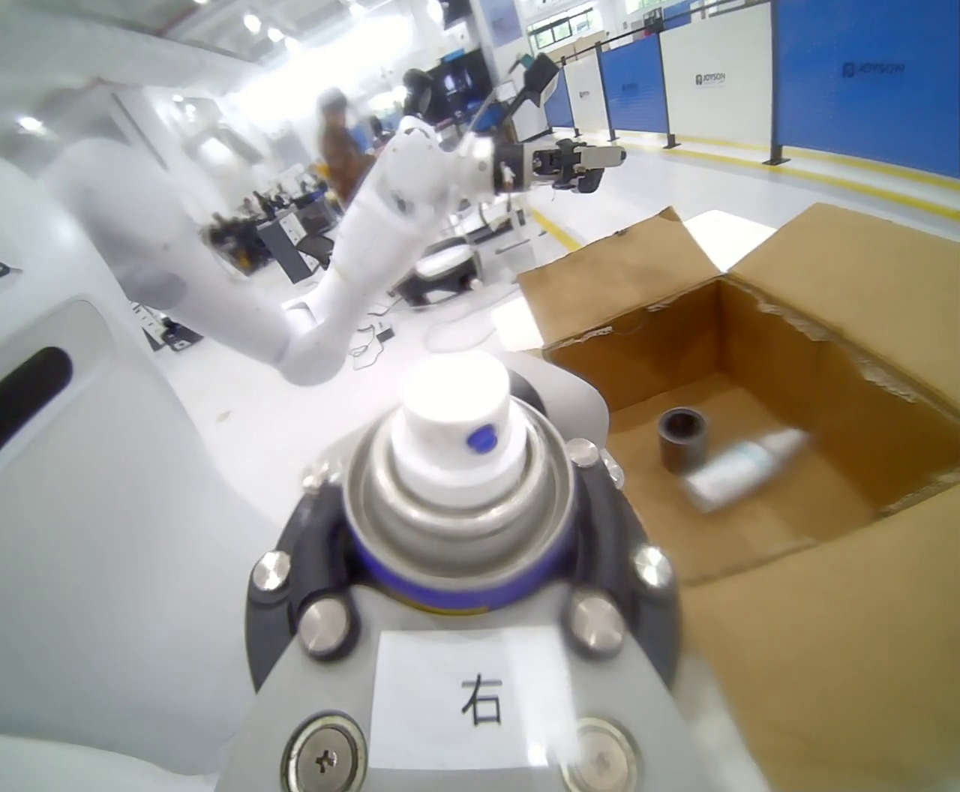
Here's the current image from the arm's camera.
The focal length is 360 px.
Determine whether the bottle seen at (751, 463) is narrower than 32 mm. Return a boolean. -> False
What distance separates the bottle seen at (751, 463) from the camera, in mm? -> 371 mm.
